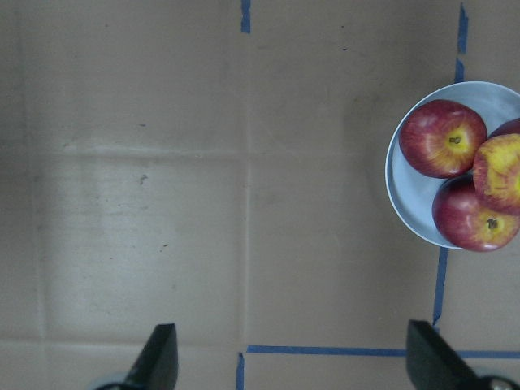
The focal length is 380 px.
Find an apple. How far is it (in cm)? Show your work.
Location: (443, 133)
Opposite edges: (423, 173), (459, 103)
Apparent size = √((459 - 423)² + (173 - 103)²) = 79 px
Real size ≈ 7.3 cm
Distance from the camera = focal length · real size / apparent size = 380 · 7.3 / 79 = 35.1 cm
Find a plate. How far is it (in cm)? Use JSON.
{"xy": [412, 190], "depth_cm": 42.8}
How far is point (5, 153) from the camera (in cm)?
43.1
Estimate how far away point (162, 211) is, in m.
0.440
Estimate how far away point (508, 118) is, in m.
0.417
